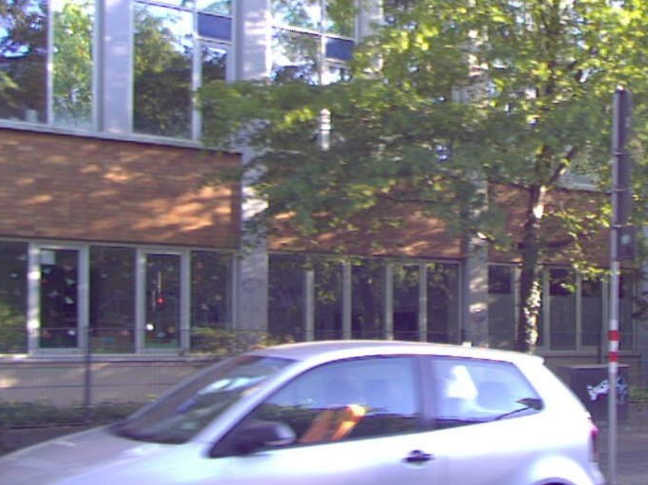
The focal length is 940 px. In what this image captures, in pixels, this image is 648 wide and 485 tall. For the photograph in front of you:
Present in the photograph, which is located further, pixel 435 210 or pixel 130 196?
pixel 130 196

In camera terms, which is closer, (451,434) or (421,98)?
(451,434)

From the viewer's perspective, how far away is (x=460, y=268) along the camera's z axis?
706 inches

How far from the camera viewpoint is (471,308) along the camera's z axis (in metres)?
17.9

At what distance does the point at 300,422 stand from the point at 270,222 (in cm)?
745

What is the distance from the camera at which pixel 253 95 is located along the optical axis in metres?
11.4

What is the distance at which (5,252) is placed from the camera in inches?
697

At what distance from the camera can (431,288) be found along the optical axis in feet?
71.9

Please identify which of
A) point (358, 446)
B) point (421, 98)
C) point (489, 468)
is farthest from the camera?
point (421, 98)

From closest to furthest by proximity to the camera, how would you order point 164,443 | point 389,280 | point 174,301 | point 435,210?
point 164,443, point 435,210, point 174,301, point 389,280

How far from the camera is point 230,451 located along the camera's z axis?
15.4ft

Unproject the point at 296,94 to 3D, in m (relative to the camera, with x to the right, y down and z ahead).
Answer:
(-0.34, -1.84, 12.44)

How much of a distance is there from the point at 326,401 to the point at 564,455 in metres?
1.58

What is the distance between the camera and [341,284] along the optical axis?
55.5 feet

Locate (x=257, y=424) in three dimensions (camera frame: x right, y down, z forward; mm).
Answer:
(-337, 903, 4822)

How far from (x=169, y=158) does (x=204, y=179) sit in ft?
2.23

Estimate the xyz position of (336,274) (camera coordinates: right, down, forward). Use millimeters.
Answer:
(313, 710, 20841)

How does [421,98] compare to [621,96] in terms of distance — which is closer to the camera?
[621,96]

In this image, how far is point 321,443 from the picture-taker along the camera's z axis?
5079 mm

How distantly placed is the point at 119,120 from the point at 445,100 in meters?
5.72

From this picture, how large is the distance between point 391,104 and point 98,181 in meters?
5.31

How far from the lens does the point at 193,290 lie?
19313 mm

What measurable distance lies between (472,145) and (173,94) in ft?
37.4
